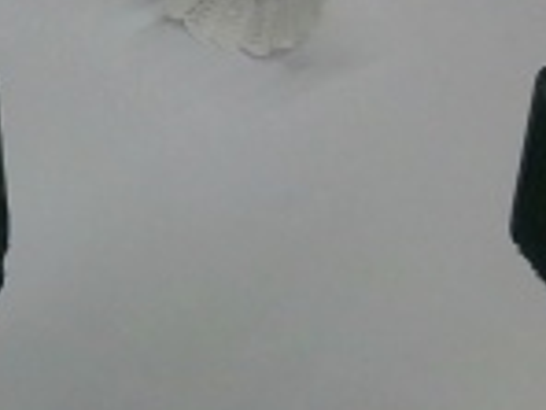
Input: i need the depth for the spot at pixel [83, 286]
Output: It's 22.4 centimetres away.
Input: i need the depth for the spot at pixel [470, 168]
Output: It's 28.4 centimetres away.
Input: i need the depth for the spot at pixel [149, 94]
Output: It's 27.5 centimetres away.
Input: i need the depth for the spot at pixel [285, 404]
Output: It's 21.6 centimetres away.
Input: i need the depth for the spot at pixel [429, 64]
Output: It's 31.5 centimetres away.
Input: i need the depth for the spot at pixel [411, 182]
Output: It's 27.4 centimetres away.
